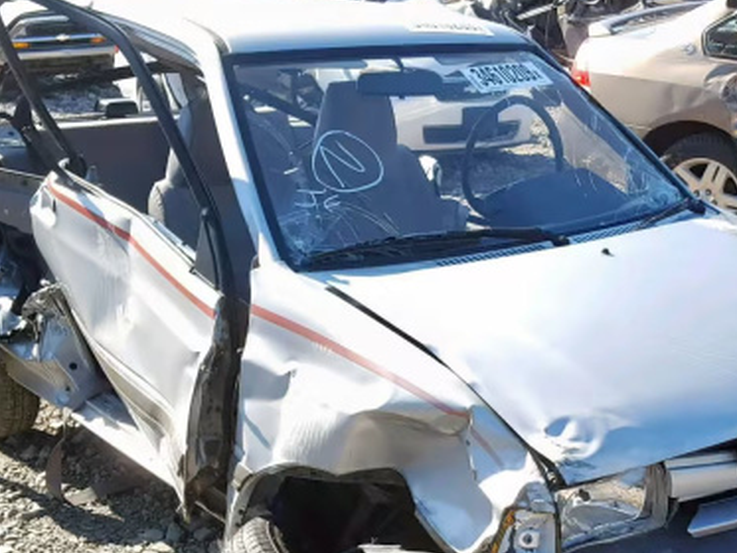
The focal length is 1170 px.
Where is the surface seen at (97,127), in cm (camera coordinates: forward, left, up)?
(520, 116, 64)

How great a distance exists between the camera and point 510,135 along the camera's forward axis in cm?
392

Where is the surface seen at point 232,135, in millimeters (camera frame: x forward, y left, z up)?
(3497, 396, 411)

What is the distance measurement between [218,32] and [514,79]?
101 centimetres

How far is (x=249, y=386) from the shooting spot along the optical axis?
123 inches

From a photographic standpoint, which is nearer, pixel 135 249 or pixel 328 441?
pixel 328 441

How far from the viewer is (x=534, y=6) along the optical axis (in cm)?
1272

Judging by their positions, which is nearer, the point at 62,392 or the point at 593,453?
the point at 593,453

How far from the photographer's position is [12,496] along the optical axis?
450 cm

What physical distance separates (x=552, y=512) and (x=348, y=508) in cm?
89

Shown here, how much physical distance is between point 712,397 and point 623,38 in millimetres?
5098

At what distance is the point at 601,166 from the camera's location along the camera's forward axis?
3.90 meters

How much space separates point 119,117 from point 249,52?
1.85 metres

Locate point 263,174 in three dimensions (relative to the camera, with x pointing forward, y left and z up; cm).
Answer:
(343, 30, 29)

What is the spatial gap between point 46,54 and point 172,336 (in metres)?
2.25

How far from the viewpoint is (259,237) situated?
3.31 m

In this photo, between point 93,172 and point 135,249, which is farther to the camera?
point 93,172

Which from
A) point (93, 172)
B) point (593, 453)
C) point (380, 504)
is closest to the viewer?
point (593, 453)

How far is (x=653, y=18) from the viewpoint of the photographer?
7839 millimetres

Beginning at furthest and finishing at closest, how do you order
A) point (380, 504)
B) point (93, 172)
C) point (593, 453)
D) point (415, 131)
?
1. point (93, 172)
2. point (415, 131)
3. point (380, 504)
4. point (593, 453)

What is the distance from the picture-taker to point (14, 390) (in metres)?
4.74

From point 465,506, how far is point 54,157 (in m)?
2.55

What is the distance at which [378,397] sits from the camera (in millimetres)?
2743
